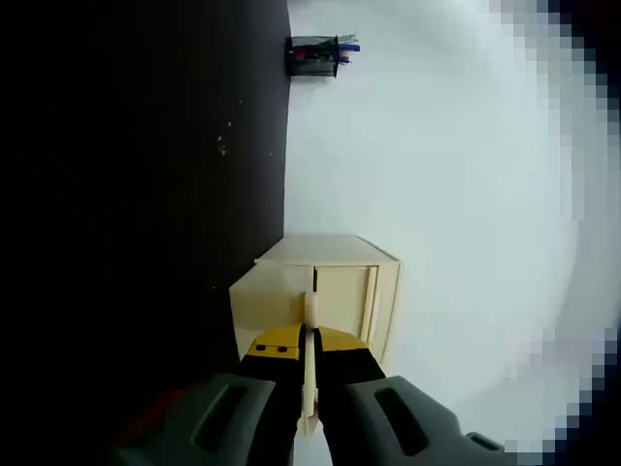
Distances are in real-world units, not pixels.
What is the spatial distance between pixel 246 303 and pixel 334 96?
42.2 cm

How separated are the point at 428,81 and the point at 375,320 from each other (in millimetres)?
551

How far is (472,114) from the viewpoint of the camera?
0.358m

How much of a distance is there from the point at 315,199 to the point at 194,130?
316mm

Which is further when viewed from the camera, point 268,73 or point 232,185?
point 268,73

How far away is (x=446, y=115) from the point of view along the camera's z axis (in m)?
0.362

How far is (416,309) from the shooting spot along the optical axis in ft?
1.329

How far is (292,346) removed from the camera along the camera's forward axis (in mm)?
83

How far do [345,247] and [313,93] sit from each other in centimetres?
33.0

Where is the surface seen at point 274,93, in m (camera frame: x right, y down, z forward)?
(-0.055, -0.191, 0.231)

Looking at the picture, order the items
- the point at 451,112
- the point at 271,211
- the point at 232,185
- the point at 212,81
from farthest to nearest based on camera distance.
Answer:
1. the point at 451,112
2. the point at 271,211
3. the point at 232,185
4. the point at 212,81

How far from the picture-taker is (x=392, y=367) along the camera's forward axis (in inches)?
16.56

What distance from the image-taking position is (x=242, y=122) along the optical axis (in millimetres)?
136

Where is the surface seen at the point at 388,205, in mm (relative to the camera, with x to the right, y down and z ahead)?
(147, -55, 385)

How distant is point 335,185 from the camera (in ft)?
1.257

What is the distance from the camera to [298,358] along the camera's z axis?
73mm

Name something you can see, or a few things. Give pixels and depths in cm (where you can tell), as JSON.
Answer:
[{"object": "pale wooden organizer", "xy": [336, 281], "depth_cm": 18.6}, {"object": "mesh pen holder", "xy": [313, 57]}, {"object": "dark table", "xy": [146, 194], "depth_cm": 5.2}, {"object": "drawer", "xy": [309, 329], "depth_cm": 11.5}]

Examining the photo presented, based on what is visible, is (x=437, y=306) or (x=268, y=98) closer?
(x=268, y=98)
